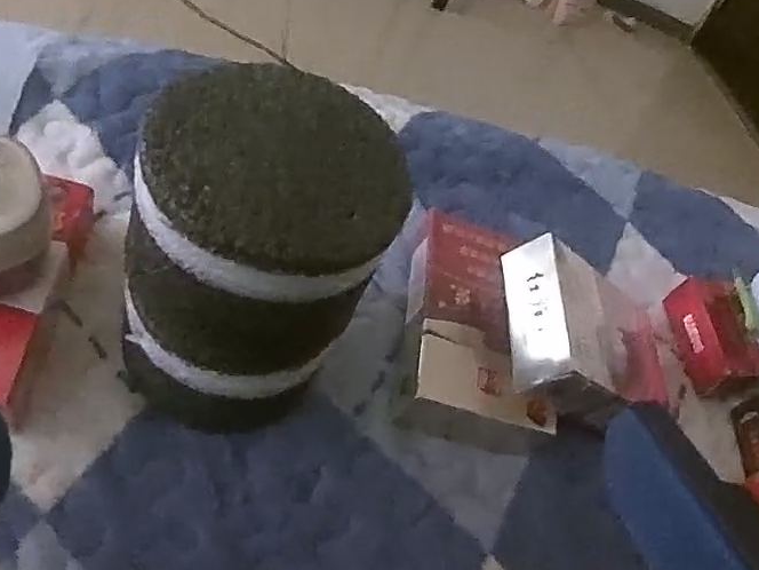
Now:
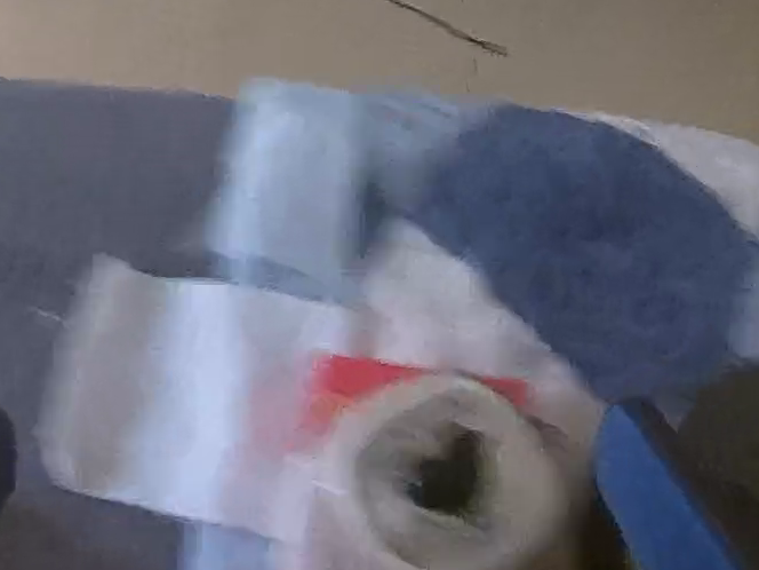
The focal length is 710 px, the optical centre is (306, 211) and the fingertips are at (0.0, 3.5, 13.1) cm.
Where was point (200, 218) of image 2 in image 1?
out of view
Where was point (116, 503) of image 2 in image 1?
out of view
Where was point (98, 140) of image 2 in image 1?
out of view
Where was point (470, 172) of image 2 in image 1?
[112, 76]
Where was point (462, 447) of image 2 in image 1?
out of view
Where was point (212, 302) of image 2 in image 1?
out of view
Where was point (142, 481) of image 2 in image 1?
out of view
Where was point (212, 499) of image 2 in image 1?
out of view
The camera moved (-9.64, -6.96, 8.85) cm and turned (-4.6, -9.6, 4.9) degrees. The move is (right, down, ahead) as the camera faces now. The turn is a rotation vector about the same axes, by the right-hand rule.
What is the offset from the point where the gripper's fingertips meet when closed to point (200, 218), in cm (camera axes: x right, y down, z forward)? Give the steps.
In image 1: out of view, so can't triangulate
Depth by eye ≈ 22.1 cm
Right of the camera = (x - centre x) * depth / focal length = (200 - 306) * 22.1 / 710 = -3.3 cm
Down from the camera = (y - centre y) * depth / focal length = (218 - 211) * 22.1 / 710 = 0.2 cm
From the fingertips = (right, down, depth) - fingertips = (-3.3, 0.2, 22.1) - (0.0, 3.5, 13.1) = (-3.3, -3.3, 9.0) cm
Between the fingers? no
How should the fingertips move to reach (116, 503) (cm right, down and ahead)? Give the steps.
In image 1: out of view, so can't triangulate
Depth by eye ≈ 17.1 cm
Right of the camera ≈ -5.0 cm
Down from the camera ≈ 7.7 cm
From the fingertips = (right, down, depth) - fingertips = (-5.0, 7.7, 17.1) - (0.0, 3.5, 13.1) = (-5.0, 4.2, 4.0) cm
Between the fingers? no
